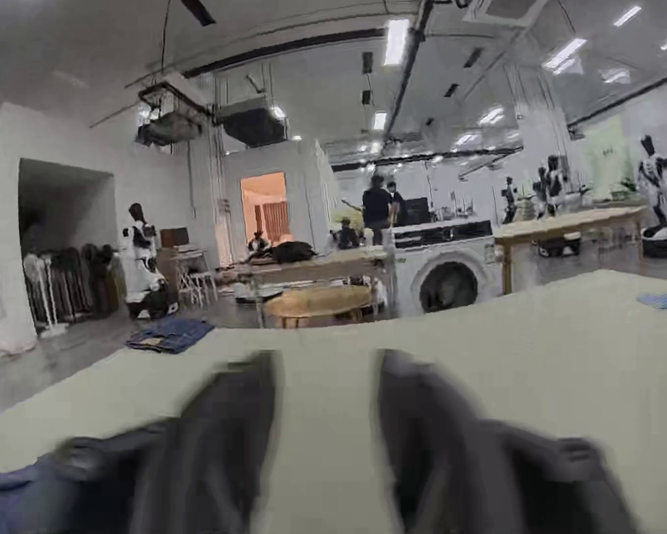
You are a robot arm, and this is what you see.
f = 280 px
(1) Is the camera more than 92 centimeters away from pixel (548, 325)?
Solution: no
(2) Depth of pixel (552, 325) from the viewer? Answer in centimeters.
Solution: 61.5 centimeters
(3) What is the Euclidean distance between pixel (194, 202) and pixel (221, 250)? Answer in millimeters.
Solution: 1250 millimeters
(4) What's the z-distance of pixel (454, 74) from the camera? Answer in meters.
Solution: 6.611 meters
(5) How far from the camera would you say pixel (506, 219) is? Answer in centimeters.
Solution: 588.3 centimeters
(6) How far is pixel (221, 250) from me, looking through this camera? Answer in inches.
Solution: 232.1 inches
